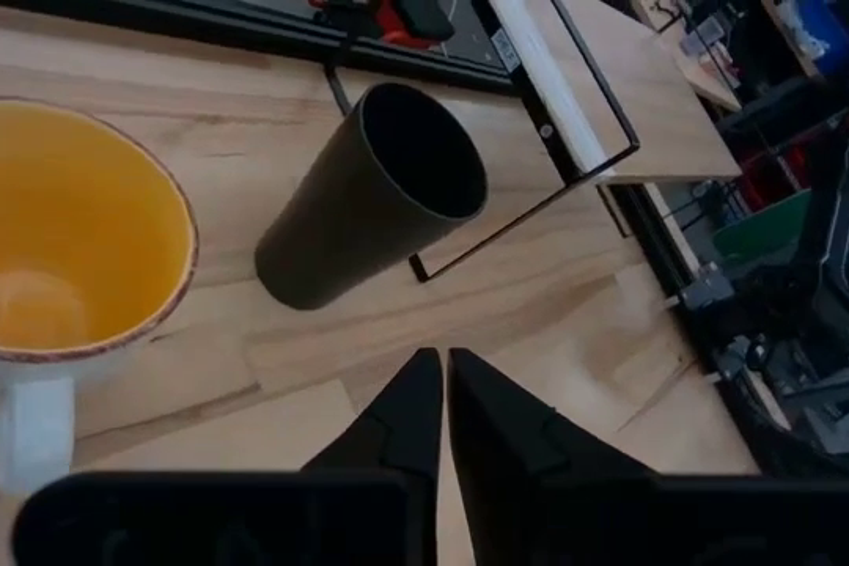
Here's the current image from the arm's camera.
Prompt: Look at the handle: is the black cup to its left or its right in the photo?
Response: right

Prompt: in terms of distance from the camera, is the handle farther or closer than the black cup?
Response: closer

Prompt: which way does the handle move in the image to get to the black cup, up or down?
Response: up

